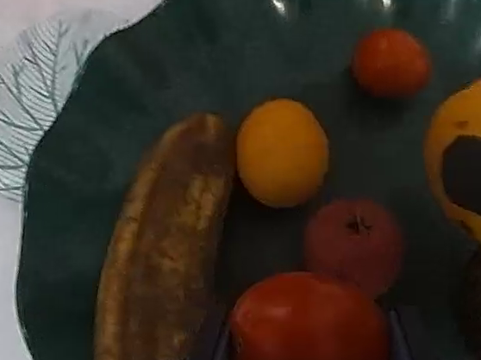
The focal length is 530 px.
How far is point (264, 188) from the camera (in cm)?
16.8
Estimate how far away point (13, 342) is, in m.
0.16
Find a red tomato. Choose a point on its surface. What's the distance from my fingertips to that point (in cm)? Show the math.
Where the fingertips would meet: pixel (302, 327), depth ≈ 13.1 cm
Red tomato: pixel (308, 334), depth ≈ 10.3 cm
Forward = object depth − fingertip depth = 10.3 − 13.1 = -2.8 cm
Right of the fingertips ≈ 0.1 cm
Down from the fingertips ≈ -0.6 cm
Total distance = √(forward² + right² + down²) = √((-2.8)² + 0.1² + (-0.6)²) = 2.9 cm
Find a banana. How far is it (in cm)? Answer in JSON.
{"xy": [159, 260], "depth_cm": 14.3}
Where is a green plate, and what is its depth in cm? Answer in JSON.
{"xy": [231, 42], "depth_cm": 19.7}
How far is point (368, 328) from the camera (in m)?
0.11
